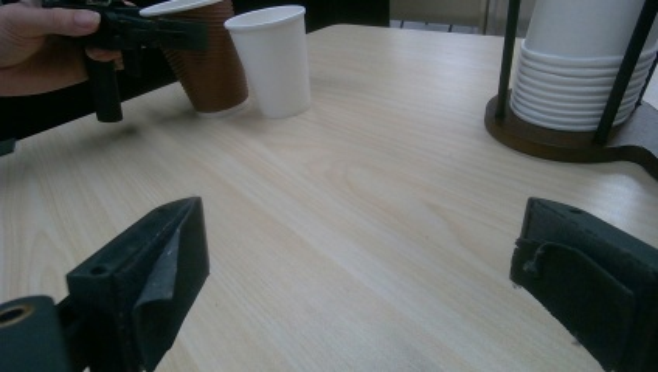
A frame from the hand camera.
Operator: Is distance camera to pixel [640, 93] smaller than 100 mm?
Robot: no
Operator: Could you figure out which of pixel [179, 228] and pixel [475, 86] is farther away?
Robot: pixel [475, 86]
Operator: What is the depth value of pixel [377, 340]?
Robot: approximately 144 mm
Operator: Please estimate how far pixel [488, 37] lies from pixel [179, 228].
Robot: approximately 490 mm
